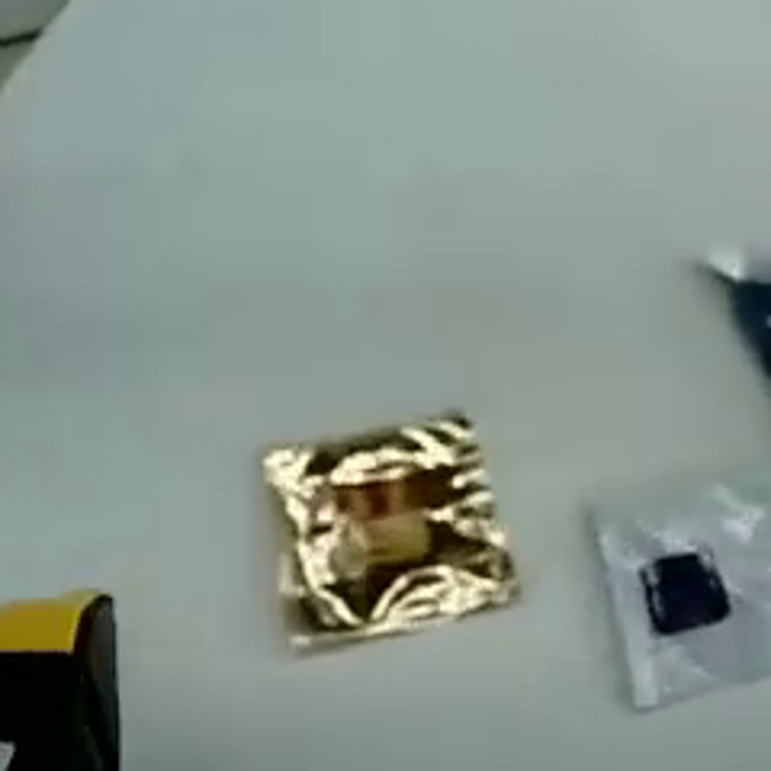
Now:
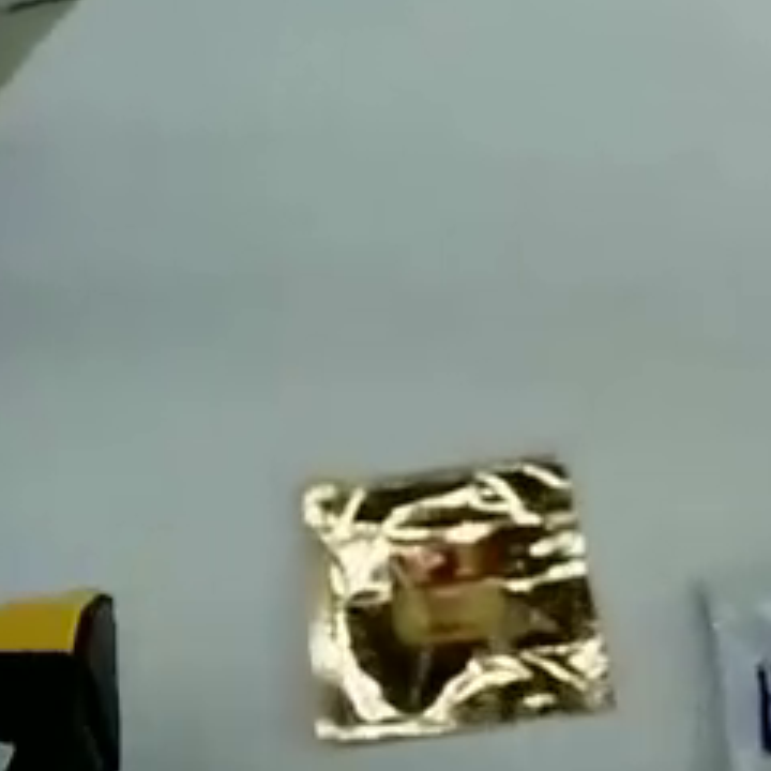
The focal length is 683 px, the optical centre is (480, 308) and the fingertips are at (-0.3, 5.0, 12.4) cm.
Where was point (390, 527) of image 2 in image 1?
[334, 477]
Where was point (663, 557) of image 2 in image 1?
[555, 485]
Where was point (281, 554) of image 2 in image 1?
[249, 506]
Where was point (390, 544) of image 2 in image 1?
[335, 490]
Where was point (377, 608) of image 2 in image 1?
[329, 540]
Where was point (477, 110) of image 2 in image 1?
[386, 137]
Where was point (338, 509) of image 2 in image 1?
[292, 467]
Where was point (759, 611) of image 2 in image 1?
[638, 523]
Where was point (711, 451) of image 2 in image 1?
[589, 400]
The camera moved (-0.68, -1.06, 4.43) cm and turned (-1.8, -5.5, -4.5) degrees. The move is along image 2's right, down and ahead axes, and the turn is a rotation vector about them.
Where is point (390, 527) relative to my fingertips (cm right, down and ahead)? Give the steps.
In image 1: (334, 477)
Lens distortion: small
With the camera's turn undone = (334, 477) rotated by (1.8, 5.5, 4.5) degrees = (390, 443)
Disparity in y = 443 − 527 = -84 px
Pixels from centre = 443 − 308 = 135 px
Depth = (focal length × move down − pixels from centre × move ahead) ÷ disparity = (683 × (-1.06) − 135 × 4.43) ÷ (-84) = (-723.98 − 598.05) ÷ (-84) = -1322.03 ÷ (-84) = 15.7 cm
Right of the camera ≈ -2.2 cm
Down from the camera ≈ 5.3 cm
Offset = (right, down, depth) − fingertips = (-2.2, 5.3, 15.7) − (-0.3, 5.0, 12.4) = (-1.9, 0.3, 3.3) cm
Is that point where the fingertips would close? no
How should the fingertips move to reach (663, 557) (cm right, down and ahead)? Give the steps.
In image 1: (555, 485)
Lens distortion: too large to triangulate
Depth ≈ 14.7 cm
Right of the camera ≈ 4.2 cm
Down from the camera ≈ 5.8 cm
Offset = (right, down, depth) − fingertips = (4.2, 5.8, 14.7) − (-0.3, 5.0, 12.4) = (4.5, 0.8, 2.3) cm
Is that point where the fingertips would close? no
